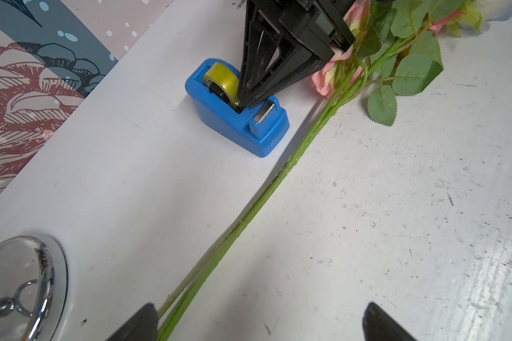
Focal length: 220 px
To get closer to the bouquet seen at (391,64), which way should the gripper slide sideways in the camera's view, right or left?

Right.

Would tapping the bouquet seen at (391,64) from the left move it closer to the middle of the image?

No.

